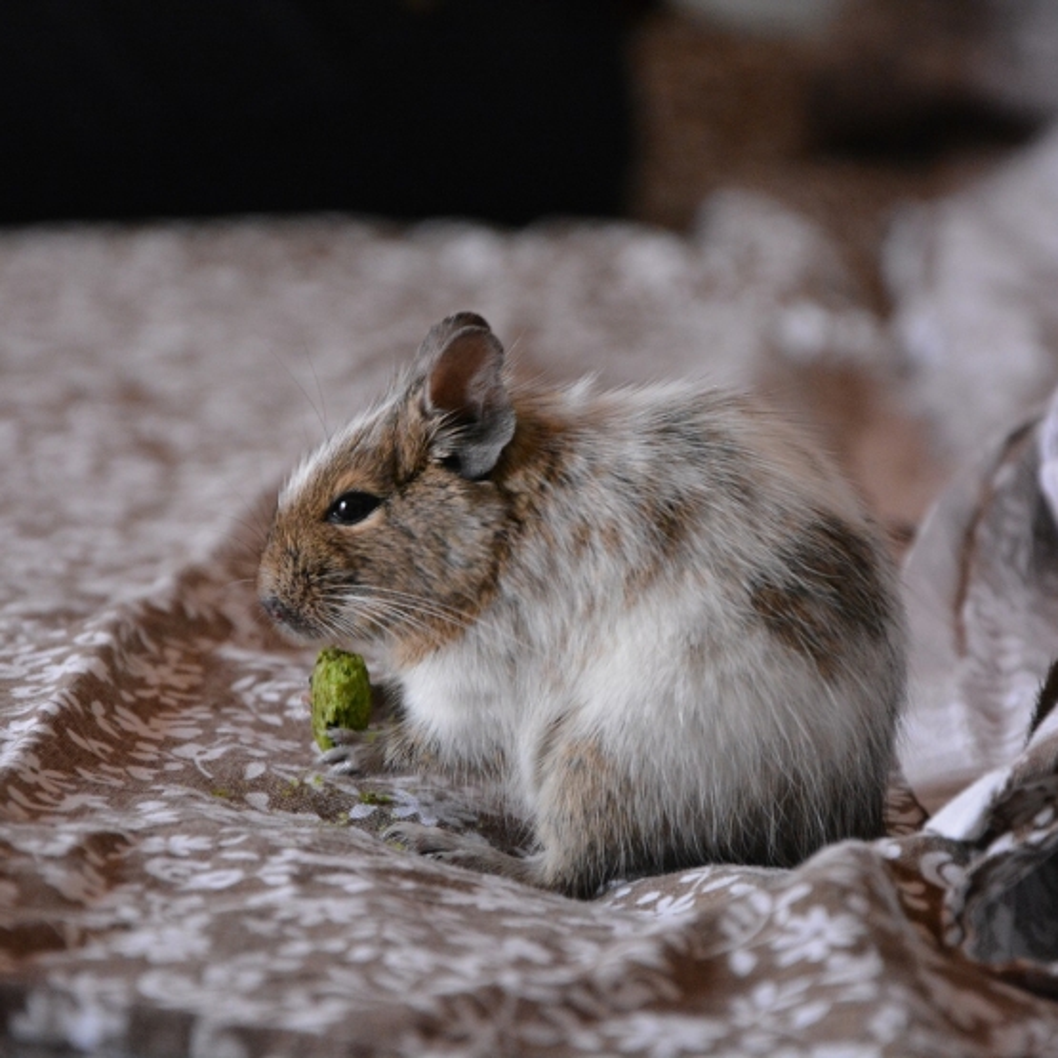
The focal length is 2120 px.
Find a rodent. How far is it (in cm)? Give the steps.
Location: (601, 610)
Opposite edges: (309, 456), (887, 765)
Size in pixels = √((887 − 309)² + (765 − 456)²) = 655 px
Real size ≈ 11.9 cm
Depth = focal length × real size / size in pixels = 2120 × 11.9 / 655 = 38.5 cm
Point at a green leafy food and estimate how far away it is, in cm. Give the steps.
Location: (340, 694)
Opposite edges: (330, 748), (344, 651)
Size in pixels = √((344 − 330)² + (748 − 651)²) = 98 px
Real size ≈ 1.9 cm
Depth = focal length × real size / size in pixels = 2120 × 1.9 / 98 = 41.1 cm
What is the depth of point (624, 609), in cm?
37.7
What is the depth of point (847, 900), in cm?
32.9
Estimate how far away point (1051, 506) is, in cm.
49.9
